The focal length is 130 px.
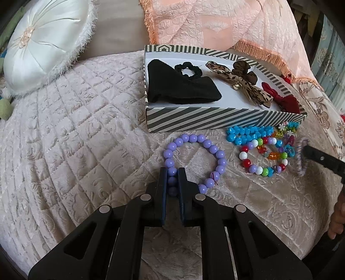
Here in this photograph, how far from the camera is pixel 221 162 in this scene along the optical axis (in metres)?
0.125

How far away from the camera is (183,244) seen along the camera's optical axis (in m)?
0.079

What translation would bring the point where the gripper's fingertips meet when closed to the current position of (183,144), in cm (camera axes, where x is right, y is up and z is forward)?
(1.3, 3.1, 0.8)

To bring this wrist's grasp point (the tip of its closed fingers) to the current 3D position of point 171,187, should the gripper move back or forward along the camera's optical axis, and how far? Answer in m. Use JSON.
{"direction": "back", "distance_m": 0.023}

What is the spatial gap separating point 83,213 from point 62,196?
0.099 feet

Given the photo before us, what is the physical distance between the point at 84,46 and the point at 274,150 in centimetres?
44.8

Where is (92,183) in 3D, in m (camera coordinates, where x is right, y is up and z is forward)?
(-0.073, -0.039, 0.104)

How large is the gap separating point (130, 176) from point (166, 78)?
111 mm

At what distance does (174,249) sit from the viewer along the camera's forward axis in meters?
0.076

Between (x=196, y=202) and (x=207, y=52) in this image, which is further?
(x=207, y=52)

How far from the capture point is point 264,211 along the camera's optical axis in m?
0.096

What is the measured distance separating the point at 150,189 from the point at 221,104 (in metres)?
0.154

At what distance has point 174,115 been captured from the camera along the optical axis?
12.5cm

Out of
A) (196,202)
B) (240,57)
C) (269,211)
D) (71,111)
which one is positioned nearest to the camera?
(196,202)

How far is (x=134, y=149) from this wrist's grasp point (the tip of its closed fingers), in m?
0.045

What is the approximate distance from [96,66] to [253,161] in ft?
1.209

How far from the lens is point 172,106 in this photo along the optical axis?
165mm

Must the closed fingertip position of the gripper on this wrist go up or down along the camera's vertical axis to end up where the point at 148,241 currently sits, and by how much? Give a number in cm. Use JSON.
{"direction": "down", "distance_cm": 4.2}

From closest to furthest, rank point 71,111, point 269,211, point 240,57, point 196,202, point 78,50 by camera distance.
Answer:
1. point 196,202
2. point 269,211
3. point 71,111
4. point 78,50
5. point 240,57

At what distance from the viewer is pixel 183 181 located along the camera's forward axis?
9.2cm

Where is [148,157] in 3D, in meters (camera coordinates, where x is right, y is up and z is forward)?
(-0.022, -0.015, 0.127)

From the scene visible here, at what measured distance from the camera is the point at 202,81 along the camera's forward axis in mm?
168

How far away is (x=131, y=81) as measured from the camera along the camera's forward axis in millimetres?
210

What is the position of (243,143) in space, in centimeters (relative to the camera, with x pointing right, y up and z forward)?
(8.7, -0.2, 14.3)

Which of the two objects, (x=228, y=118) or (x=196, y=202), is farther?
(x=228, y=118)

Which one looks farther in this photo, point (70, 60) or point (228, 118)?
point (70, 60)

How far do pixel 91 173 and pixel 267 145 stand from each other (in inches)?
8.44
